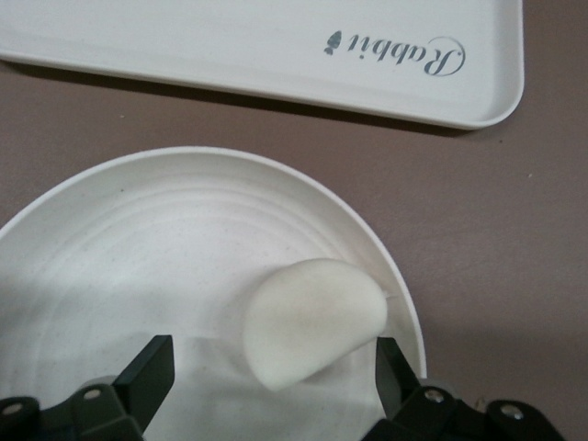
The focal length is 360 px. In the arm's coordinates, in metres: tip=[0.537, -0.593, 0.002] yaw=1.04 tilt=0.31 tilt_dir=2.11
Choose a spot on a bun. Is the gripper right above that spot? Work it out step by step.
Bun: at (312, 322)
Spot straight below the gripper: (274, 359)
Gap right in the image ~ 0.012 m
Gap up in the image ~ 0.019 m
Image right, in the arm's axes = (cos(yaw), sin(yaw)) = (cos(1.04), sin(1.04)) = (0.506, 0.862)
Image up, in the arm's axes = (-sin(yaw), cos(yaw)) = (-0.862, 0.506)
Move = gap right * image right + gap up * image up = 0.012 * (0.506, 0.862) + 0.019 * (-0.862, 0.506) = (-0.010, 0.020) m
New position = tip + move = (0.537, -0.593) + (-0.010, 0.020) = (0.527, -0.573) m
Distance to move = sqrt((-0.010)**2 + 0.020**2) = 0.022 m
Lined up (within 0.02 m)? 0.022 >= 0.02, so no
